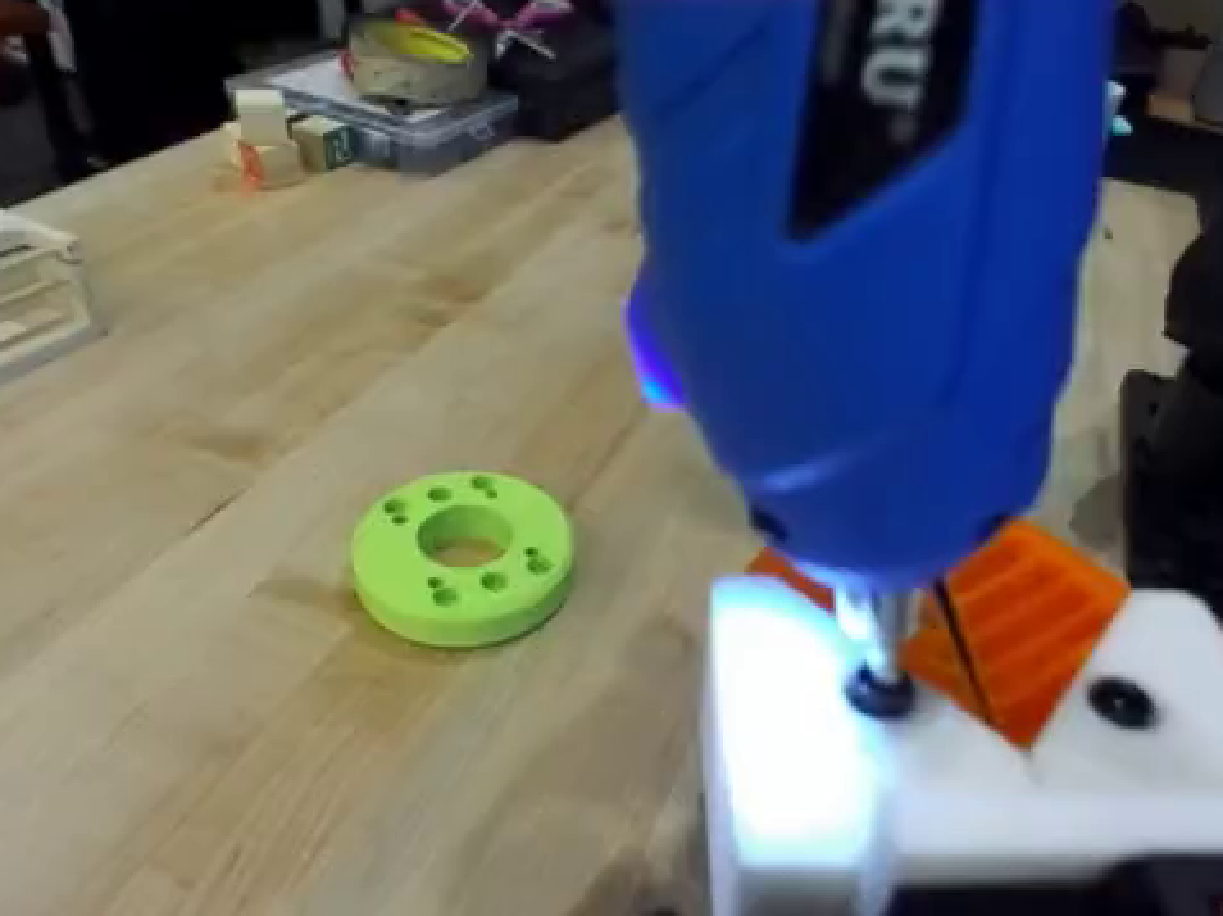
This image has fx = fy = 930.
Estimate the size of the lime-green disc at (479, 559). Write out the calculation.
Physical size ~ 8.4 cm
Edges: (352, 559), (573, 559)
Size in pixels = 573 - 352 = 221 px
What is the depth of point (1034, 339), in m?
0.087
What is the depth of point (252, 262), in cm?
57.4
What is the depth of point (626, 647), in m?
0.362
